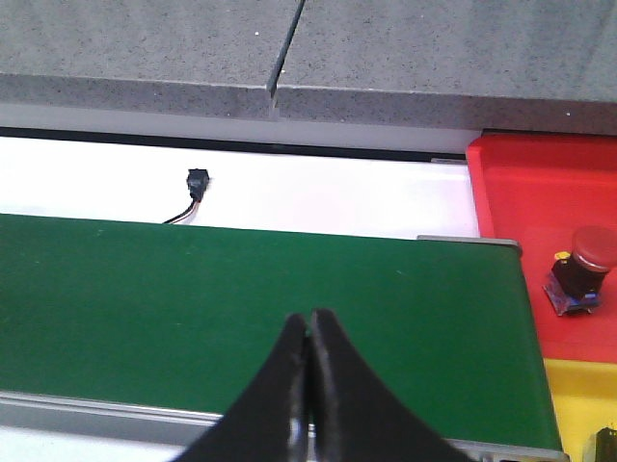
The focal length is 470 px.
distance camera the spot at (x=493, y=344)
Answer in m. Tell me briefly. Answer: Measured from the camera, the spot at (x=493, y=344) is 0.314 metres away.
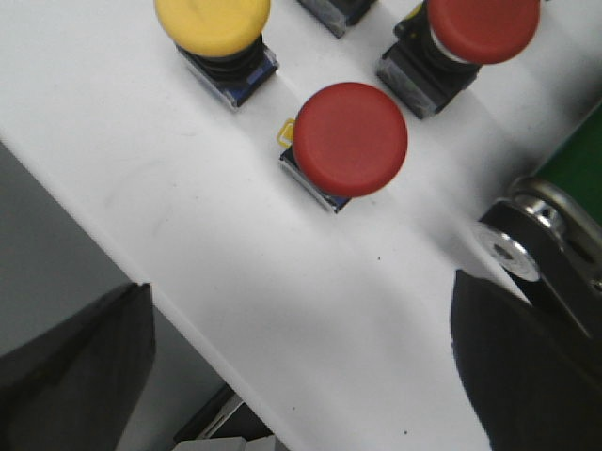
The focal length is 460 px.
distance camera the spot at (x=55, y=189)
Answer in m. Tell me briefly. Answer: Measured from the camera, the spot at (x=55, y=189) is 0.217 metres away.
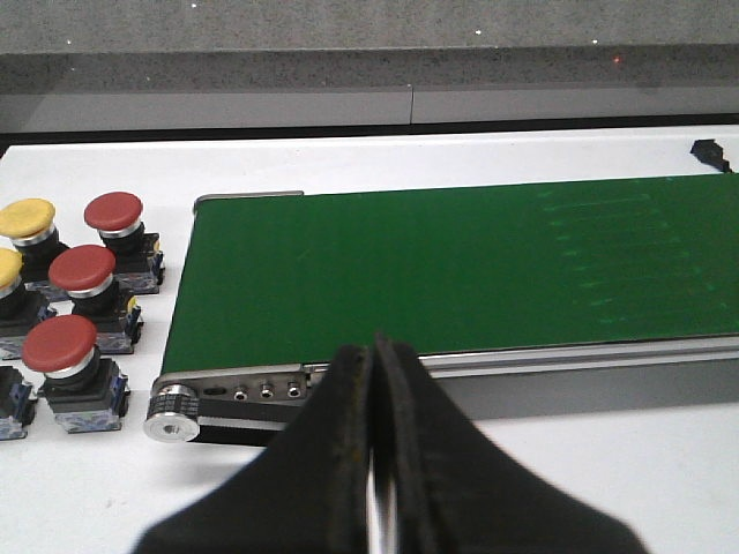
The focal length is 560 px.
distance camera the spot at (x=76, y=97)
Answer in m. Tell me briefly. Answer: Measured from the camera, the spot at (x=76, y=97) is 0.556 metres away.
